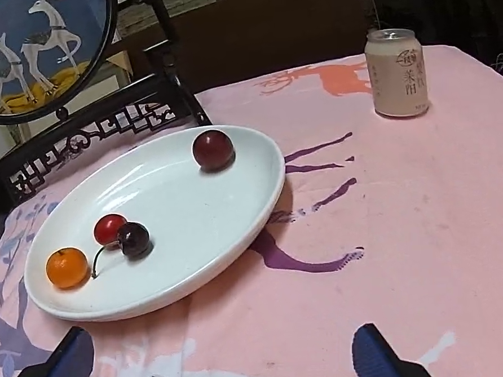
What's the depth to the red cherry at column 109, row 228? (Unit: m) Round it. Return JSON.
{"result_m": 0.30}

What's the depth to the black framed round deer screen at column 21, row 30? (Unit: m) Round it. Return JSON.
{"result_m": 0.37}

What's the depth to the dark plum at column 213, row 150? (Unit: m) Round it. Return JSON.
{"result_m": 0.34}

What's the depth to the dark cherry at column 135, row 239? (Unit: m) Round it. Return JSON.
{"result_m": 0.28}

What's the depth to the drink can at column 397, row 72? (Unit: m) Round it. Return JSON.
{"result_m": 0.29}

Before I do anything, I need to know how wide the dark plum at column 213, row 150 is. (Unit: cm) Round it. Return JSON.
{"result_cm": 4}

